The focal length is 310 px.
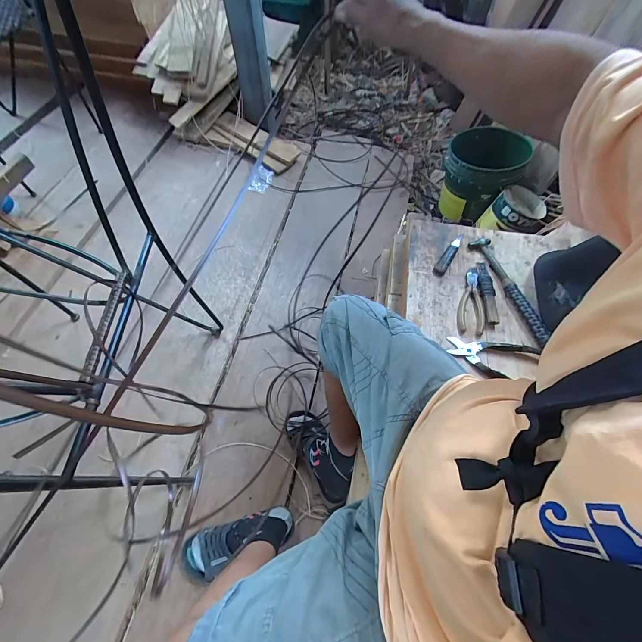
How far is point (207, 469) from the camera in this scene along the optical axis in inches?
30.66

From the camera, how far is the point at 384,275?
2.826ft

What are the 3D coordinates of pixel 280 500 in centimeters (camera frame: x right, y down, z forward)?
(-10.0, 44.0, 75.7)

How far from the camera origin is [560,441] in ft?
0.752

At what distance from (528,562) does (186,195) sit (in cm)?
139.1

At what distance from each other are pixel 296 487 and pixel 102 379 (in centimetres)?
53.1

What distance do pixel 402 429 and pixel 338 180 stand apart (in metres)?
1.212

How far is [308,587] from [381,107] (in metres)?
2.419

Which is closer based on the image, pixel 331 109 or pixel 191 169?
pixel 191 169

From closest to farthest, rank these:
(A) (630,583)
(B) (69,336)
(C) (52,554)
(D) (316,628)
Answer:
(A) (630,583), (D) (316,628), (C) (52,554), (B) (69,336)

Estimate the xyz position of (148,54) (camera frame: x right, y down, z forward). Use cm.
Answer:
(-69.5, -107.4, 124.9)

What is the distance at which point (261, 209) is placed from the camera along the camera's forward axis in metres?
1.241

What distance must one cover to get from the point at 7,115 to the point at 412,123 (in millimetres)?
2070

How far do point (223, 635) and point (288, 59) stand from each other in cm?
191.6

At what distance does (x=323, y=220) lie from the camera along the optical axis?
128.0cm

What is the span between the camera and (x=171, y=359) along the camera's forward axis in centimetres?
94.0

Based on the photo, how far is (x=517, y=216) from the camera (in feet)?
3.628

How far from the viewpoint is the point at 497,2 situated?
1.612 meters

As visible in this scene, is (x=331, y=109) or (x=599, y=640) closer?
(x=599, y=640)

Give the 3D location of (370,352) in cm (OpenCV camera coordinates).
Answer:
(8.3, 5.3, 52.1)

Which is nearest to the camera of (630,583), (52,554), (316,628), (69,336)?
(630,583)

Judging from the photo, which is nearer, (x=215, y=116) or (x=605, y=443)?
(x=605, y=443)

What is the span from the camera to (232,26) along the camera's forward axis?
114.3 cm
